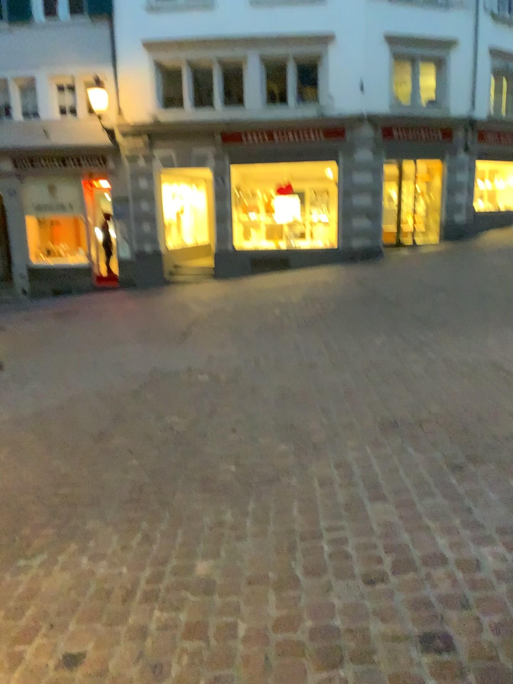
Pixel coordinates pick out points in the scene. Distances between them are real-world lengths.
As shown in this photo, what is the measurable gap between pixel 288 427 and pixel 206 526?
118 cm

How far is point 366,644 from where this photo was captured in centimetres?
171

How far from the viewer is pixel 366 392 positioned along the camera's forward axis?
4070mm

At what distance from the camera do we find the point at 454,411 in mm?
3467

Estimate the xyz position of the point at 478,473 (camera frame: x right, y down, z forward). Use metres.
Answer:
(1.04, 0.65, 2.64)

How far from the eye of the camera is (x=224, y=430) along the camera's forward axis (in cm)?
374

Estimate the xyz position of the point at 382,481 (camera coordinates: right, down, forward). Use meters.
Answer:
(0.61, 0.70, 2.70)

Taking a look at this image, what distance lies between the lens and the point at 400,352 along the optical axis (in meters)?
4.98

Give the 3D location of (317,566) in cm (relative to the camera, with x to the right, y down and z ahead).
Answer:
(23, 87, 212)

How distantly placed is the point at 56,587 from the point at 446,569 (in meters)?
1.49

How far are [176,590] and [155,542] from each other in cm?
39

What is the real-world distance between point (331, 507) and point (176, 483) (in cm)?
92

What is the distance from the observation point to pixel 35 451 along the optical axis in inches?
152

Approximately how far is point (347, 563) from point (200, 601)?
1.82 ft

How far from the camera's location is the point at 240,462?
3189 millimetres

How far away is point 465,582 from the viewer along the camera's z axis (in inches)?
74.3

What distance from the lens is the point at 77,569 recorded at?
2352 mm
